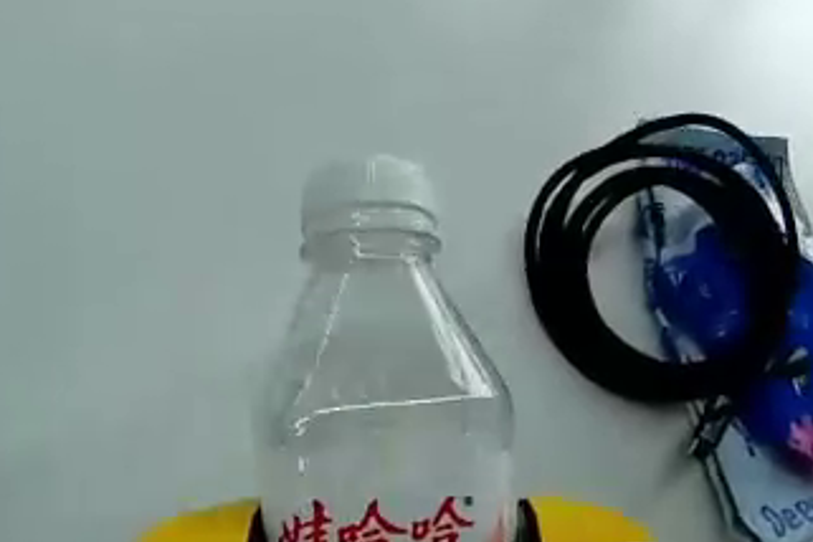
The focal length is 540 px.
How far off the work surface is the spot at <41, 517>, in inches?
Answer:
It's 0.0 inches up.
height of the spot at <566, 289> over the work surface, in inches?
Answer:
It's 0.6 inches up.
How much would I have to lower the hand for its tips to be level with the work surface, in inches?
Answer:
I'd estimate 1.4 inches.
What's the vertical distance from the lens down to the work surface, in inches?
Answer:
The camera is at 6.6 inches.
